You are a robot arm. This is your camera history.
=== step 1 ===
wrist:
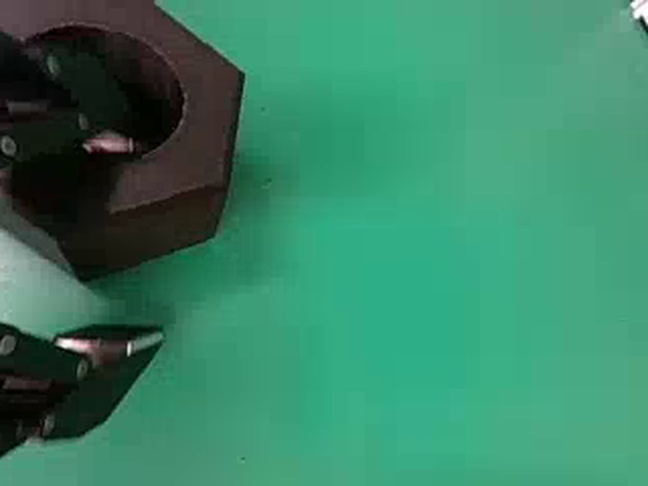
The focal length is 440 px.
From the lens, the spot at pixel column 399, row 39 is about 29.9cm away.
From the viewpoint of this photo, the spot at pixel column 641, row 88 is 34.9cm away.
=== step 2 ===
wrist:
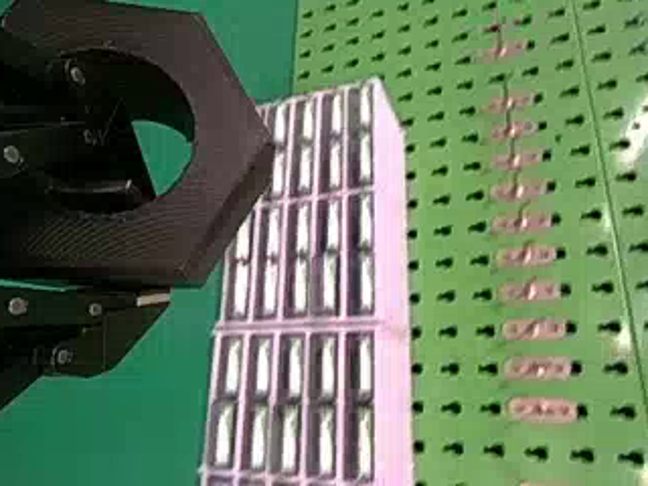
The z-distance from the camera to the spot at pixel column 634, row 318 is 51.2cm.
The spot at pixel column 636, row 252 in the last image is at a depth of 53.2cm.
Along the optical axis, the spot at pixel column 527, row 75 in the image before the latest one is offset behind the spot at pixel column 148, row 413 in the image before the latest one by 10.6cm.
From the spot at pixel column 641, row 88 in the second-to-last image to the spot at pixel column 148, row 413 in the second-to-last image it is 42.9cm.
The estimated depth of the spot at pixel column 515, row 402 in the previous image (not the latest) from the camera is 24.4cm.
